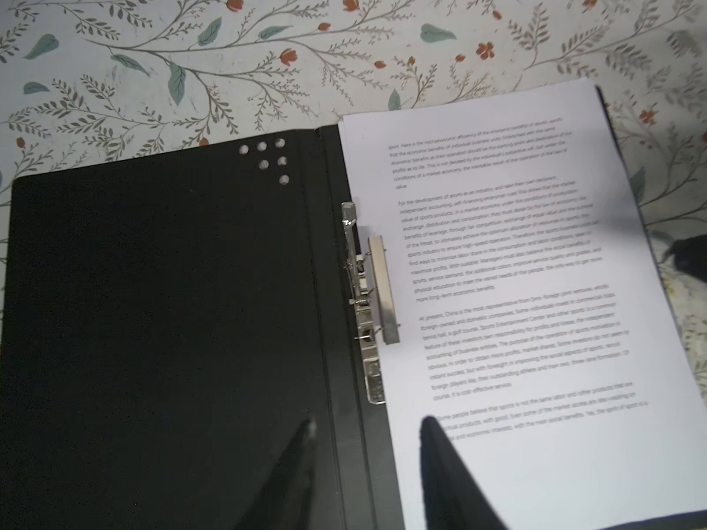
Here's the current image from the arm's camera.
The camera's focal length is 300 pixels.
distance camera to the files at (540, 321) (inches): 8
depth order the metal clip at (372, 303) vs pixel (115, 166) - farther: pixel (115, 166)
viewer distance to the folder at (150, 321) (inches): 9
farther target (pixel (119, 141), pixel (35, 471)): pixel (119, 141)
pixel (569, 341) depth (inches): 8
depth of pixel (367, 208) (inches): 9
